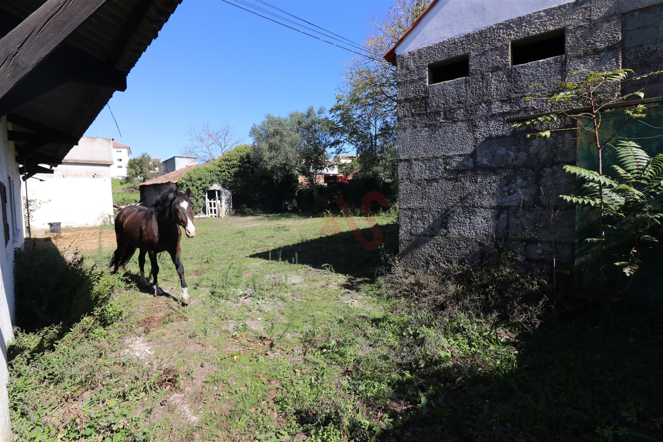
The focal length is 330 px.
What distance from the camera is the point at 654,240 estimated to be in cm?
294

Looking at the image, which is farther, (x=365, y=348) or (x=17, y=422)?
(x=365, y=348)

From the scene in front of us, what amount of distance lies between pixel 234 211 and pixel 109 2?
962 inches

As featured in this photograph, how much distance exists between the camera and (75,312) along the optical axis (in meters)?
3.74

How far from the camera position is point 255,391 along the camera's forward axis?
2.95 meters

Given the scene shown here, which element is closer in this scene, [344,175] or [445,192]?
[445,192]

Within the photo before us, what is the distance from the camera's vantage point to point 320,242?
978 centimetres

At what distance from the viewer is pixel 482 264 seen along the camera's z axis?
4352mm

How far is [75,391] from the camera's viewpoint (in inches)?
110

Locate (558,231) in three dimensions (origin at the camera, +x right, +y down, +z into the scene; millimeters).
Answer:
(2644, 119, 3791)

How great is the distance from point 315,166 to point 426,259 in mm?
21365

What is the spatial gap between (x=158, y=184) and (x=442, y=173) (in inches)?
1010

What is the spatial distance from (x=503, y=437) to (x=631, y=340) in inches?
73.5

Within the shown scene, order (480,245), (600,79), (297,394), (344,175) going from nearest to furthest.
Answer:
(297,394), (600,79), (480,245), (344,175)

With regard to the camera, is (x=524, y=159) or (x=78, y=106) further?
(x=78, y=106)

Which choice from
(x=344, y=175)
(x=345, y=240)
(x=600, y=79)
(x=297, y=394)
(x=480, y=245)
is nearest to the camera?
(x=297, y=394)

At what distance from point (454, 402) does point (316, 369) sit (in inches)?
50.8

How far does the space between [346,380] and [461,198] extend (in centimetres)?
288

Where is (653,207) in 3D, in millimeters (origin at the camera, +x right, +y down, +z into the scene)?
(2998, -127, 3023)

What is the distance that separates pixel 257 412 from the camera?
269 centimetres

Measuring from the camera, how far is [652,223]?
2.98m

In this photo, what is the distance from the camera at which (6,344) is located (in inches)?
104

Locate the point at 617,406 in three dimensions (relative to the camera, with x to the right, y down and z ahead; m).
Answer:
(2.09, 1.35, 2.38)
